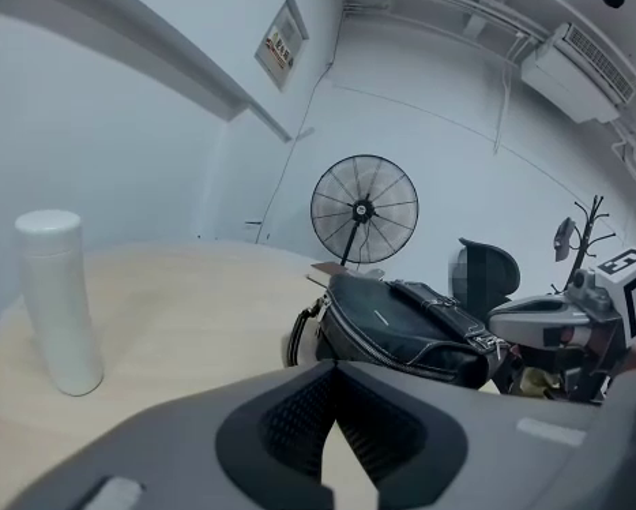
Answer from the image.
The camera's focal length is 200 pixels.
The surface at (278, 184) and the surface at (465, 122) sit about 1.7 meters from each other.
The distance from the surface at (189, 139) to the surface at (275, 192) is 0.9 meters.
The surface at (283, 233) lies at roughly 1.7 meters from the camera.
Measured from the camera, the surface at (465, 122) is 1.4 meters away.
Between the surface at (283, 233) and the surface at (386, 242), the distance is 0.8 meters.
